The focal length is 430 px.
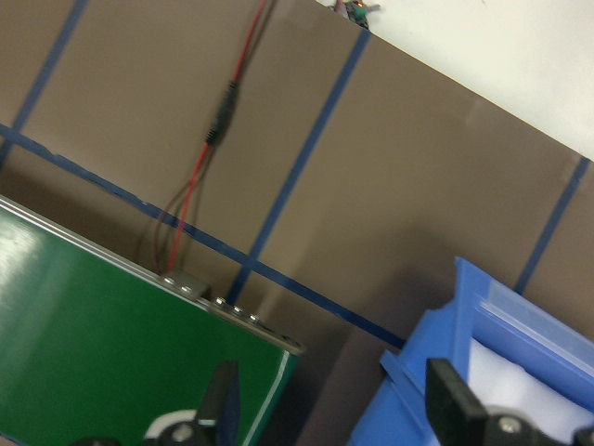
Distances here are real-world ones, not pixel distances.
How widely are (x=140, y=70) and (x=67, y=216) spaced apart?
14.7 cm

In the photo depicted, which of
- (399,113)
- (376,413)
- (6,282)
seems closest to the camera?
(6,282)

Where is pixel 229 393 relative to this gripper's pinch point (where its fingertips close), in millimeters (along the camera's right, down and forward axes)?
(-33, -5, -28)

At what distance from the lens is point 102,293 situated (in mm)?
320

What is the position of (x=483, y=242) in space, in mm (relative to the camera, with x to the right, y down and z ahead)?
(173, 18, 405)

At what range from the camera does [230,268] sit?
0.393 m

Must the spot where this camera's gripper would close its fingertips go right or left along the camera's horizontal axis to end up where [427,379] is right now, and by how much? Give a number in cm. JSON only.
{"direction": "right", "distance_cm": 3.4}

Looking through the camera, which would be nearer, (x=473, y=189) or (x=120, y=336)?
(x=120, y=336)

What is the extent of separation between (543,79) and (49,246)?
0.509 metres

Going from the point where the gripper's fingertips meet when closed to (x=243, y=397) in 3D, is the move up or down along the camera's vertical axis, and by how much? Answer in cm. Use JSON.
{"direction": "down", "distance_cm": 7.5}

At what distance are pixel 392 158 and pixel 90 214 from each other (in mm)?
278

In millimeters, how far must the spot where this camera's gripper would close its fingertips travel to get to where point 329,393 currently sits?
260

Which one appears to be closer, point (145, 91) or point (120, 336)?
point (120, 336)

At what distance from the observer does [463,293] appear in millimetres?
332

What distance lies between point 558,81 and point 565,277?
8.62 inches

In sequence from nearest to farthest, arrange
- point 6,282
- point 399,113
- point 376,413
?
point 6,282
point 376,413
point 399,113

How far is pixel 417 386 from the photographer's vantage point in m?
0.310

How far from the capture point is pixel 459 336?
30.2cm

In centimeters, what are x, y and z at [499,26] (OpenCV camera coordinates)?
(22.1, -21.6, 47.3)

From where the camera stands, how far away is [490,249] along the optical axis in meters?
0.406

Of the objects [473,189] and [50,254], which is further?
[473,189]

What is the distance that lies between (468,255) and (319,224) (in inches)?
5.62

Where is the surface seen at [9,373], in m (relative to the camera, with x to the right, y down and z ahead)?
(-0.213, 0.111, 0.316)

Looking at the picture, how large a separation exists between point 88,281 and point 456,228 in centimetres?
31.6

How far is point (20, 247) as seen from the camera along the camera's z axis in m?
0.316

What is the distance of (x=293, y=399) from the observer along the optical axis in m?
0.398

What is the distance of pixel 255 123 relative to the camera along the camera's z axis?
1.287 ft
